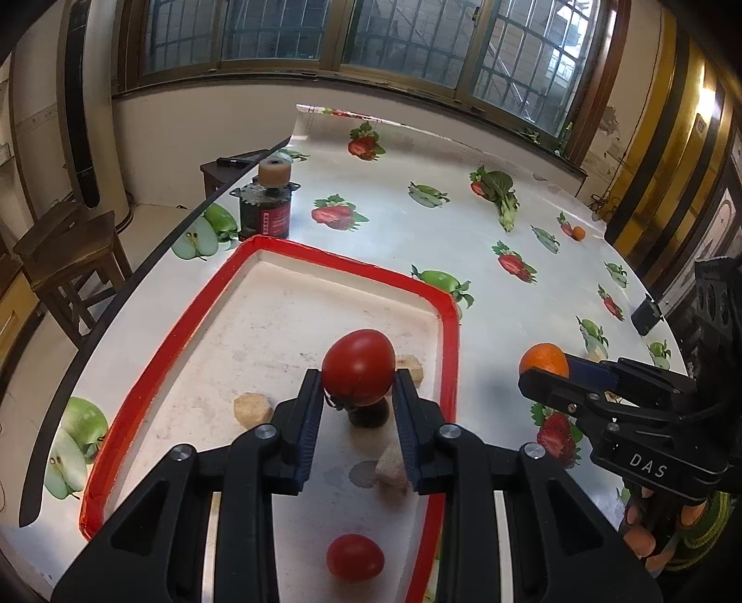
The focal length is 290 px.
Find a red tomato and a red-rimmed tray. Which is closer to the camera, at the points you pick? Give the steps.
Red tomato: pixel (358, 367), depth ≈ 10.5 cm
Red-rimmed tray: pixel (325, 258), depth ≈ 26.2 cm
Comparison: 10.5 < 26.2
Closer: red tomato
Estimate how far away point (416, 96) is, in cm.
100.6
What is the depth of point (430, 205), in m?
0.441
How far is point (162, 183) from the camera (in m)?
1.425
